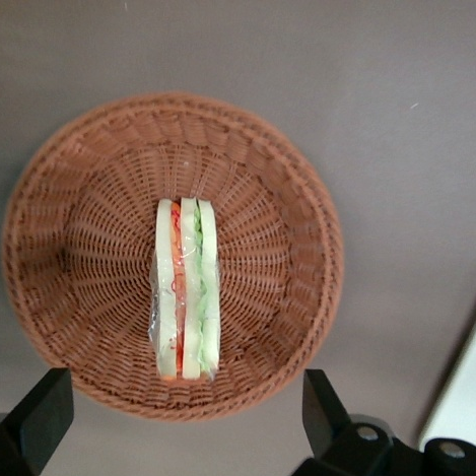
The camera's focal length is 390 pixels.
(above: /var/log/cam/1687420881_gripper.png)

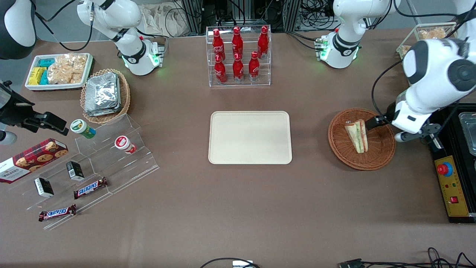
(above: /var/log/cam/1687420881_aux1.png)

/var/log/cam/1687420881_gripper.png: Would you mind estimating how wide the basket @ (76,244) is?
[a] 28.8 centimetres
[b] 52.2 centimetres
a

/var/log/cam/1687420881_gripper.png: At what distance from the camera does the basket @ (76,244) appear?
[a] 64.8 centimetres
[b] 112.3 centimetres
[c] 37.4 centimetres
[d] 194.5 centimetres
c

